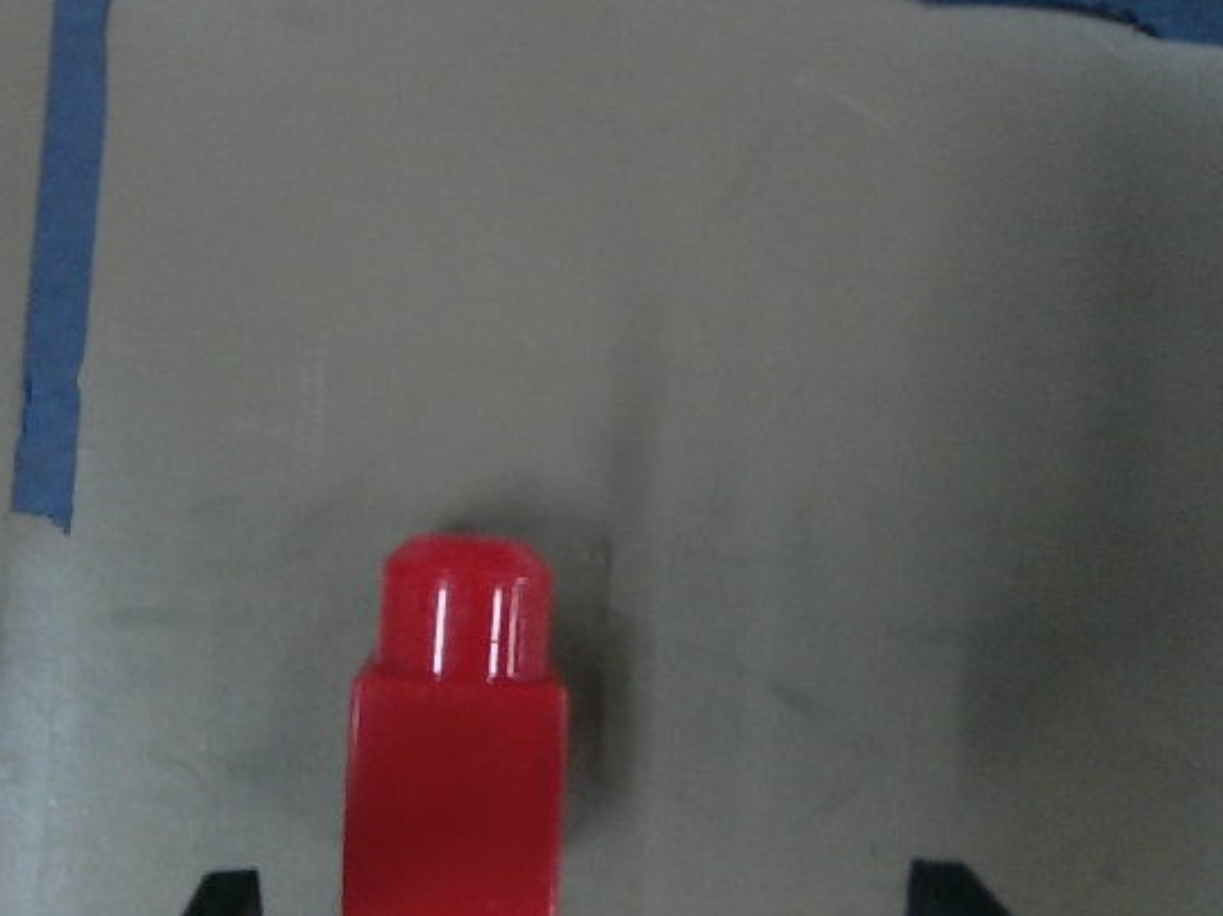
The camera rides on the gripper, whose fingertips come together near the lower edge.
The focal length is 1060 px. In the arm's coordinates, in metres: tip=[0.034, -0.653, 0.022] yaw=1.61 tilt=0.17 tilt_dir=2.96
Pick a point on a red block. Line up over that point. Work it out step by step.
Red block: pixel (458, 726)
Going straight down, the gripper lands at: (564, 848)
Gap right in the image ≈ -0.018 m
Gap up in the image ≈ 0.026 m
Image right, in the arm's axes = (cos(yaw), sin(yaw)) = (cos(1.61), sin(1.61)) = (-0.039, 0.999)
Image up, in the arm's axes = (-sin(yaw), cos(yaw)) = (-0.999, -0.039)
Move = gap right · image right + gap up · image up = -0.018 · (-0.039, 0.999) + 0.026 · (-0.999, -0.039) = (-0.025, -0.019) m
Target = tip + move = (0.034, -0.653) + (-0.025, -0.019) = (0.009, -0.672) m
Length of the move = √((-0.025)² + (-0.019)²) = 0.031 m
Lined up before the move (within 0.02 m)? 0.031 ≥ 0.02, so no
